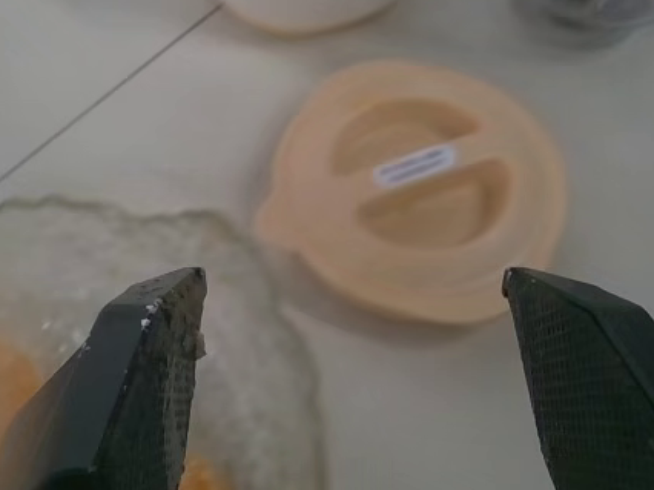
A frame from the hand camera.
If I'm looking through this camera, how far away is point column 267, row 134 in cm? Close to 30.4 cm.
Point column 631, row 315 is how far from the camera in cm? It's about 7.6 cm away.
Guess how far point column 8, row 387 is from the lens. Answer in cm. Maybe 21.7 cm.
